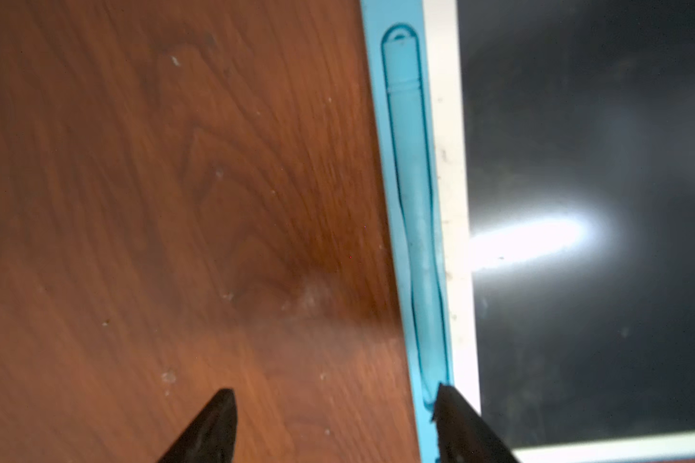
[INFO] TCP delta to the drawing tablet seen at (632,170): right 8.8 cm, up 5.6 cm, forward 2.9 cm
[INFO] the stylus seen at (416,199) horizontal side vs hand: right
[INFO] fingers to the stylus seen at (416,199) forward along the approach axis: 3.1 cm
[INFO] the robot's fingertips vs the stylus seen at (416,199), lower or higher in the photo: lower
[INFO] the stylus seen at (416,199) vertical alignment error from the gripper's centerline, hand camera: up 4.7 cm
